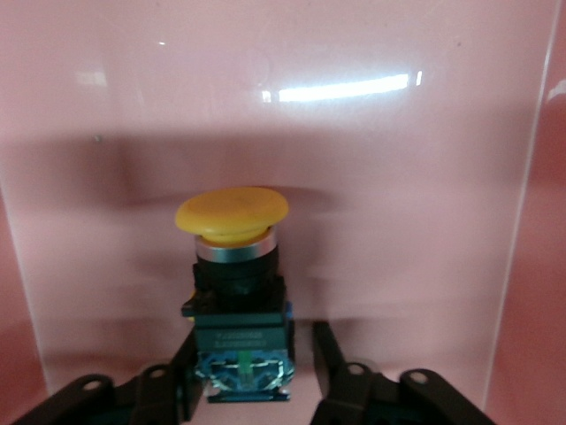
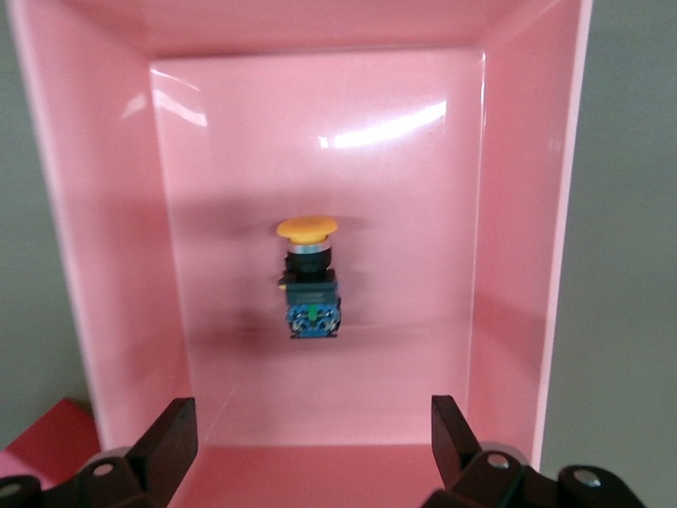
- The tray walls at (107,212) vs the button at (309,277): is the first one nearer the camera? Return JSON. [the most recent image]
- {"result": true}
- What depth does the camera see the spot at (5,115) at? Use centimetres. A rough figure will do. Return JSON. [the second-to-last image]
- {"result_cm": 13}
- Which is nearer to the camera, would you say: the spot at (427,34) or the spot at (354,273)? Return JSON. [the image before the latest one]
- {"result": "spot at (427,34)"}
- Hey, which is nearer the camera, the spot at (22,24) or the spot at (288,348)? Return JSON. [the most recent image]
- {"result": "spot at (22,24)"}
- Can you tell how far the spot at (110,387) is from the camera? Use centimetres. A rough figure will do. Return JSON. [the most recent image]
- {"result_cm": 23}
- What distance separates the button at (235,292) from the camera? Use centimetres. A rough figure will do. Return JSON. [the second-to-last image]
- {"result_cm": 12}
